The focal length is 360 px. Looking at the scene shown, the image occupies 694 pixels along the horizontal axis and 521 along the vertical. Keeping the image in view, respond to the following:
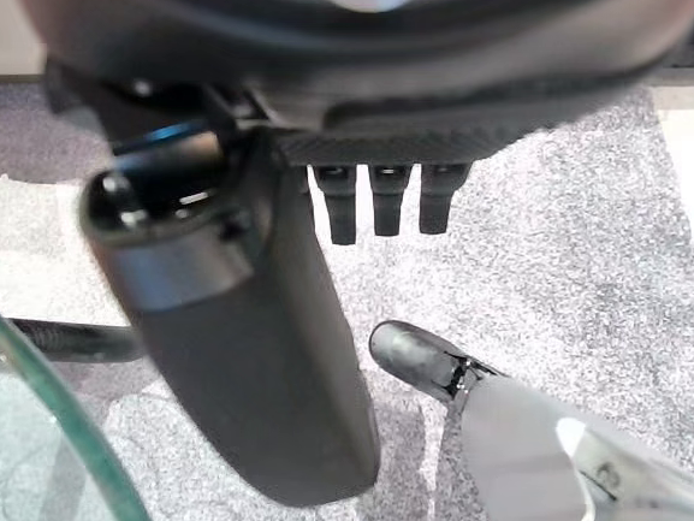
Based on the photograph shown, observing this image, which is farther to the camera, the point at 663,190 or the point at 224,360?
the point at 663,190

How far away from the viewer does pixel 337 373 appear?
7.8 centimetres

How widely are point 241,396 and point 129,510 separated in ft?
0.239

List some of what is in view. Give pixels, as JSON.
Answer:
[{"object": "grey carpet", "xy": [571, 242]}]

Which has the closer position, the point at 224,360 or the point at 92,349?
the point at 224,360

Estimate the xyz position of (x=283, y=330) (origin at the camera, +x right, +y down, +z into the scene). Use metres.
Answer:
(-0.011, 0.012, 0.064)

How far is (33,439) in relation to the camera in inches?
15.81

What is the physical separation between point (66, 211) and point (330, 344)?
0.562 m

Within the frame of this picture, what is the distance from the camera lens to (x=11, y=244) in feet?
1.589

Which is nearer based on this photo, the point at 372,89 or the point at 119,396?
the point at 372,89

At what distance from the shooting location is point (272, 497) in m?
0.087

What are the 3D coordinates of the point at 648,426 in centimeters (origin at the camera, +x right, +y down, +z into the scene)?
(34.7, 19.1, 40.7)

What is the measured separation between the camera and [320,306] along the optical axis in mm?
72

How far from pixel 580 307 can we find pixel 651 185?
0.625 feet

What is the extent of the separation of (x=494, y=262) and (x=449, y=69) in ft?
1.461

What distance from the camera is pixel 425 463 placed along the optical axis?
413 millimetres

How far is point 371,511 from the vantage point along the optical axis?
0.404m

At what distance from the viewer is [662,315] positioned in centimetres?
43.1
